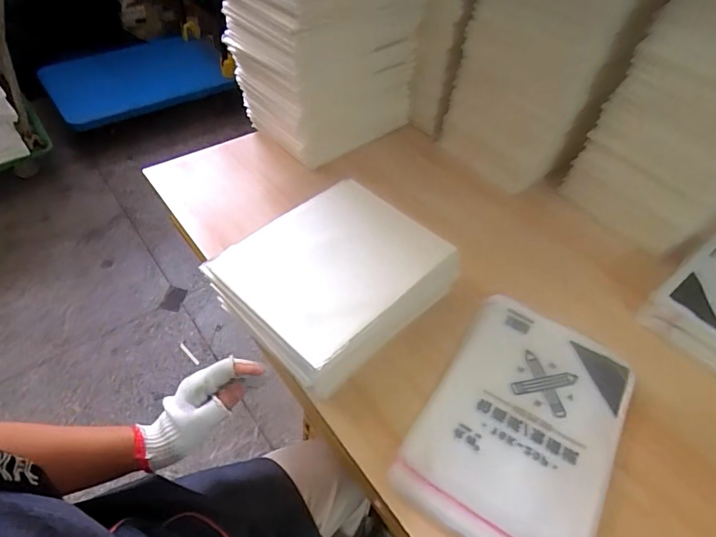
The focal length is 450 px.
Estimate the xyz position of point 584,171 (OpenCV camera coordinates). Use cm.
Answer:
(37.6, -16.2, 77.8)

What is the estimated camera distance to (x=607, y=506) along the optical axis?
512 mm

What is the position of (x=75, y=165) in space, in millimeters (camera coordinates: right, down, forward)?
(-1138, -414, 1756)

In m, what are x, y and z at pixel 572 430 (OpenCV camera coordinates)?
(0.257, 0.196, 0.554)

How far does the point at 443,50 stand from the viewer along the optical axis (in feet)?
2.603

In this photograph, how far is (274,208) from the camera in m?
0.718

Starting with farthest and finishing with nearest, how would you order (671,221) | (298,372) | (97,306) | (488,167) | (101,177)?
(101,177)
(97,306)
(488,167)
(671,221)
(298,372)

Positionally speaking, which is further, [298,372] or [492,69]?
[492,69]

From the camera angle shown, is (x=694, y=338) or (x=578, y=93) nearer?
(x=694, y=338)

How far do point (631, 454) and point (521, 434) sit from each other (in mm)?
135

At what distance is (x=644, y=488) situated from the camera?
534 mm

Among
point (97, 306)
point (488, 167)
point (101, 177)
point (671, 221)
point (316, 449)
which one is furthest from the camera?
point (101, 177)

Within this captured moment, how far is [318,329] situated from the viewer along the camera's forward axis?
1.576 feet

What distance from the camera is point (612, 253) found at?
0.777 meters

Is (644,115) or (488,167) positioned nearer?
(644,115)

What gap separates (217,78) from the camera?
1933 mm

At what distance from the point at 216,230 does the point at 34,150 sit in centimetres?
133.8

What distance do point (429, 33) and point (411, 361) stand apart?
0.541 metres

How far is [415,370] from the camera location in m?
0.589

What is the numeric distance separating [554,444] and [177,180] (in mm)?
681

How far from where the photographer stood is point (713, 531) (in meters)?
0.518

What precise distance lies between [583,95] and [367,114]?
346 mm

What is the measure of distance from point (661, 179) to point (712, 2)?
0.259 m
